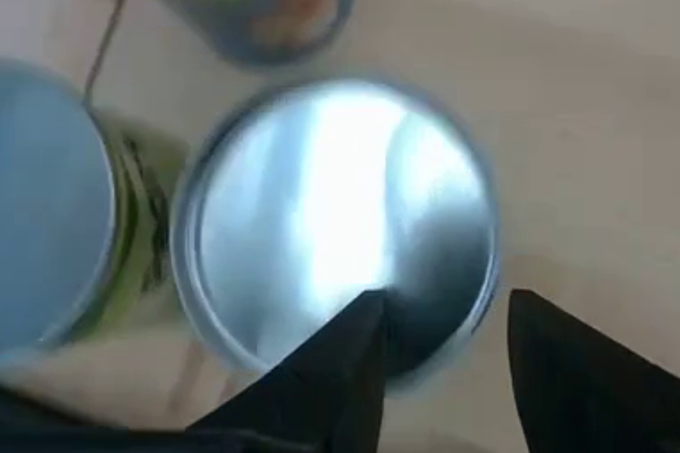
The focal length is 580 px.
Prompt: Looking at the wrist feed, should the fingers be moved up or down to point at the can @ column 2, row 195?
1. up
2. down
Response: 1

Prompt: how far ahead along the gripper direction is the can @ column 2, row 195
Measure in millimeters. No need to be exact.
Response: 21 millimetres

Prompt: What direction, left or right, puts the gripper in line with the can @ column 2, row 195?
1. right
2. left
Response: 2

